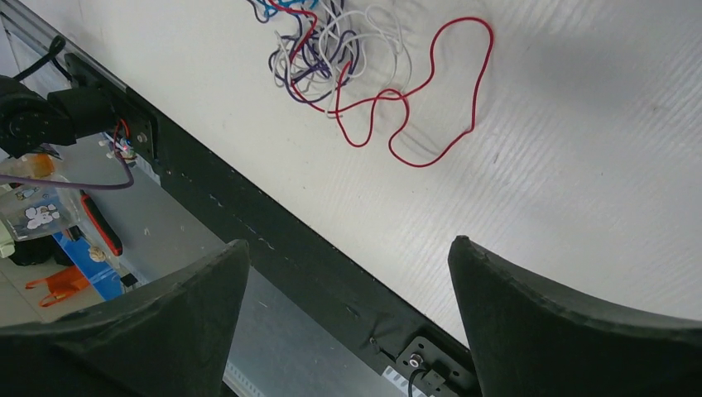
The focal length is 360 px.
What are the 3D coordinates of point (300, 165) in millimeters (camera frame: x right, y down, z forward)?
(-49, -34, 342)

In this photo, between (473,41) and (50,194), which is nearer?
(473,41)

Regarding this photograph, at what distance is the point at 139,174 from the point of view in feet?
1.819

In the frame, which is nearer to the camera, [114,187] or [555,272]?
[555,272]

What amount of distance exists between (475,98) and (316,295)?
0.290m

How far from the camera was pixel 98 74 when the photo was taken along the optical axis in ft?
1.586

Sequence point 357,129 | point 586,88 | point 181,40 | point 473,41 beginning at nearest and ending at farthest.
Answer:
point 586,88
point 473,41
point 357,129
point 181,40

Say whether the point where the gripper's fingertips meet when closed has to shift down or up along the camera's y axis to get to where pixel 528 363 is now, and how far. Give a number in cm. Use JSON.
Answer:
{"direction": "down", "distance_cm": 2.0}

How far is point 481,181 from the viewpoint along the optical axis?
248 mm

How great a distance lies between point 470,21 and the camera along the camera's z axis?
0.685ft

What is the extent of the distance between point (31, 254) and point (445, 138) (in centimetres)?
305.4

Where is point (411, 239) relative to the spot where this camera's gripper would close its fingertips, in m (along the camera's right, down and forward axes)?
(0.052, 0.014, 0.155)

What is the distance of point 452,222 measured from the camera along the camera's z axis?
27.5 cm

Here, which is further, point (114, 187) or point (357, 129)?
point (114, 187)

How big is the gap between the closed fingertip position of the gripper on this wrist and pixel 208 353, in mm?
66

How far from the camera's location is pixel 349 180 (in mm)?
315

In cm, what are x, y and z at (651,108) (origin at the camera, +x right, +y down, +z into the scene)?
(15.3, -4.7, 18.0)

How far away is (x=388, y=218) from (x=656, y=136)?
0.184 meters

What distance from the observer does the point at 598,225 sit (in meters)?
0.217

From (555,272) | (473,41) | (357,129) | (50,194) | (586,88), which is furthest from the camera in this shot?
(50,194)

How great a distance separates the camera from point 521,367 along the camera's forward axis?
8.7 cm

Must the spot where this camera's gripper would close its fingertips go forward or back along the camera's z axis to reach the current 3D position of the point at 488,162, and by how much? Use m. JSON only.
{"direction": "forward", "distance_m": 0.089}

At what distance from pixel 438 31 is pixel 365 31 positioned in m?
0.054

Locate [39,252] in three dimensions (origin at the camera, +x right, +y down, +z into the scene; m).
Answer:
(-2.090, 0.342, 2.367)

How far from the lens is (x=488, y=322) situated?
4.21 inches

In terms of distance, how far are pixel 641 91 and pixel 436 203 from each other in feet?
0.453

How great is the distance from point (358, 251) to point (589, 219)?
0.194 m
